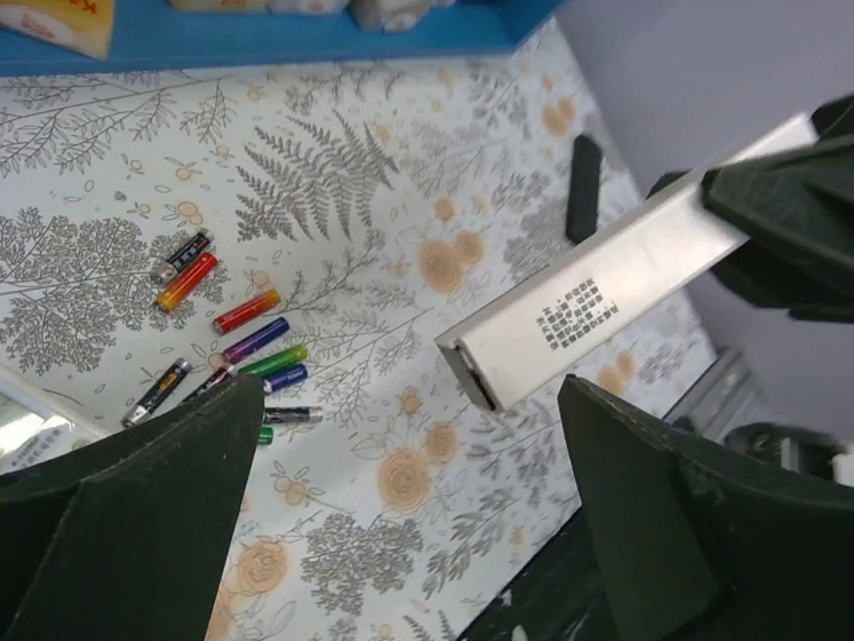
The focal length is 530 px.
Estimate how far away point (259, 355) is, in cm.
32.0
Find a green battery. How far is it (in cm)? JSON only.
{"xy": [295, 354], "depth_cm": 32.4}
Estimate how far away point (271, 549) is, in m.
0.294
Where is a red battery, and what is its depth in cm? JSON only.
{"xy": [264, 301], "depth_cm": 32.4}
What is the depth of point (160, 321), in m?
0.293
